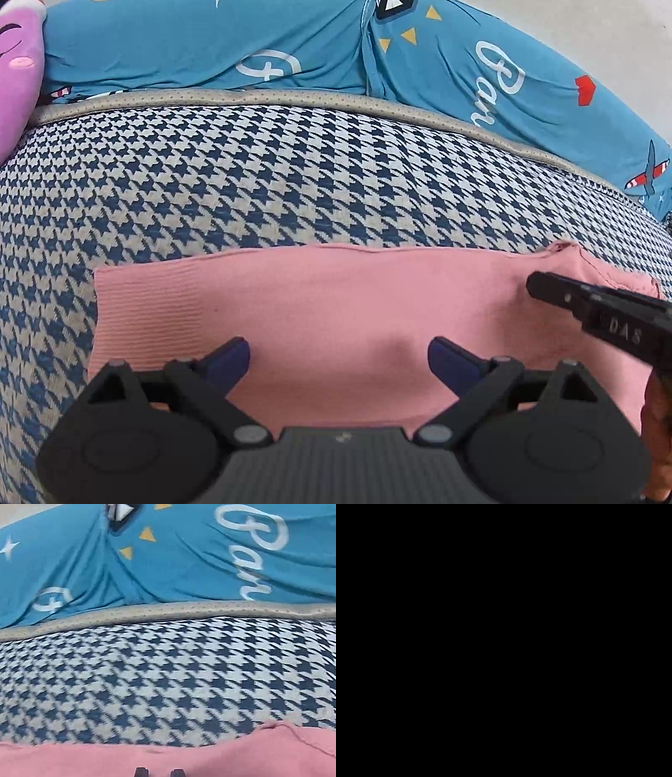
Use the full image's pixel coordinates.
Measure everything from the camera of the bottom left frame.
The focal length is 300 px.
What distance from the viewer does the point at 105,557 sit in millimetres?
380

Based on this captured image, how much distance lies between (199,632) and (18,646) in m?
0.248

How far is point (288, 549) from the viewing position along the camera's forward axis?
322 mm

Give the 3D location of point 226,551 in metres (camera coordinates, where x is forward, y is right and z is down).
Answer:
(0.341, 0.068, -0.105)

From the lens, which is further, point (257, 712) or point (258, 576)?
point (258, 576)

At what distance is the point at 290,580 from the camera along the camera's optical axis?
0.329 m

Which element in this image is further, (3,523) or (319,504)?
(3,523)

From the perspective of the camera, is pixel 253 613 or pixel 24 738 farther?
pixel 253 613

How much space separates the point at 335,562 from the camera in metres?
0.309

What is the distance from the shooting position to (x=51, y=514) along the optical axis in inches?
15.87

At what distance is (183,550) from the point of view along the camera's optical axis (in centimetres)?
35.5

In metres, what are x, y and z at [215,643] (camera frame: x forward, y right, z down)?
(0.294, 0.046, 0.002)

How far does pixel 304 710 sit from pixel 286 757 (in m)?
0.077

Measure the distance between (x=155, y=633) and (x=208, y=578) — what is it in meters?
0.094

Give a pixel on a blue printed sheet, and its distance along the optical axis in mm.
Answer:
(297, 557), 321 mm

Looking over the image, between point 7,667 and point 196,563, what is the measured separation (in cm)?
26.3

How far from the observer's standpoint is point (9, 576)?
1.401 feet

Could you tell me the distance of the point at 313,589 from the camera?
1.053ft
